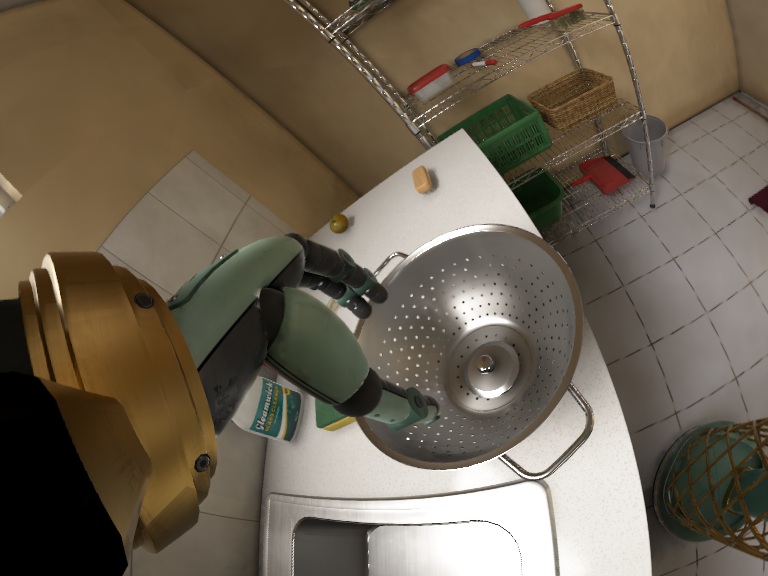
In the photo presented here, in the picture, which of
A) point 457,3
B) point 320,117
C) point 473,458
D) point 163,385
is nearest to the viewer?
point 163,385

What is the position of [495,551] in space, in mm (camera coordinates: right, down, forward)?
(174, 411, 301)

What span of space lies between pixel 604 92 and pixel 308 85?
124.3cm

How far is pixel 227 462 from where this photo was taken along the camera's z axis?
441 millimetres

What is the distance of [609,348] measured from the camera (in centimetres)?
91.7

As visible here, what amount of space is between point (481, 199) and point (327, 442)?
0.504 metres

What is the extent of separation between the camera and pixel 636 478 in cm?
15.4

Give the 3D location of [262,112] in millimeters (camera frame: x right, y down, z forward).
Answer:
(-559, -807, 1099)

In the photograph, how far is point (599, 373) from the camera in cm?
23.7

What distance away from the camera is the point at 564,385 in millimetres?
160

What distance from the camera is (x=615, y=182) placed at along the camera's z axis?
1017mm

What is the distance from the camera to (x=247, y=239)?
0.755m

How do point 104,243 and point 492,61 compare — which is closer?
point 104,243

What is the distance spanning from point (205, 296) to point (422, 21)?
1365mm

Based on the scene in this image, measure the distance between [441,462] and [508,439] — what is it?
67 mm

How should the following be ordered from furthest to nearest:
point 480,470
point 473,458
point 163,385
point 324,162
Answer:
point 324,162 > point 480,470 > point 473,458 > point 163,385

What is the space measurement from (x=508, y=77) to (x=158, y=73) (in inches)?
57.14

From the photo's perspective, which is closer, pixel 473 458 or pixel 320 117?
pixel 473 458

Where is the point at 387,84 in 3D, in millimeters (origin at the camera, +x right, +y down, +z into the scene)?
(15, -871, 1045)

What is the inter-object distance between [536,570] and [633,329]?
112.6cm

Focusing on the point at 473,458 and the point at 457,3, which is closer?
the point at 473,458

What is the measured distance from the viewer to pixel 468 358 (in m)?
0.328

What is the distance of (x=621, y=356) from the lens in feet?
2.838
